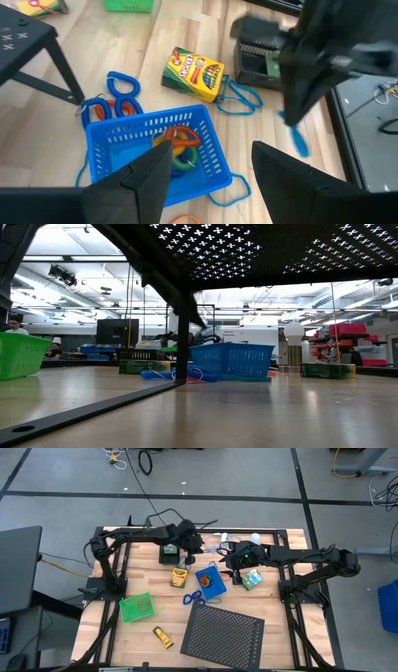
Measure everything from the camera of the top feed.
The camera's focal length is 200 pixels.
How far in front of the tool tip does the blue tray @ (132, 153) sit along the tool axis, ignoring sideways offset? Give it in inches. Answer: About 6.0 in, forward only.
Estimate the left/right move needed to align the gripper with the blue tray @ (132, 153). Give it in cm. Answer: For the blue tray @ (132, 153): 10.3 cm left.
